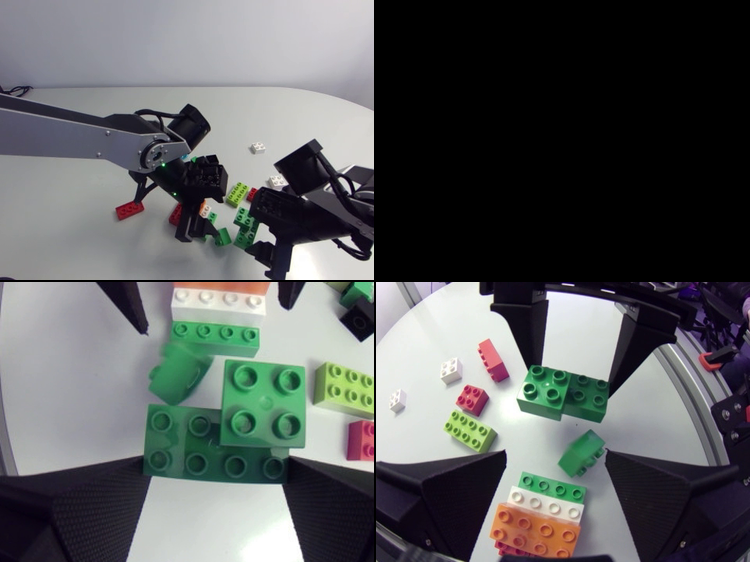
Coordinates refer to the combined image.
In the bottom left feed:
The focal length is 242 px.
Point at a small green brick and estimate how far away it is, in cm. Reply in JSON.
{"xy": [176, 373], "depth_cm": 12.8}
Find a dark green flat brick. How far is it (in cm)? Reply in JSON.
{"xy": [197, 453], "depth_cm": 10.6}
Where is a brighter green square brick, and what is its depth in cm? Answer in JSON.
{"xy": [263, 405], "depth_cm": 9.4}
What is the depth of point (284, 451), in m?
0.112
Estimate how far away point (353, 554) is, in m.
0.048
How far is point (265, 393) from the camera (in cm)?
9.5
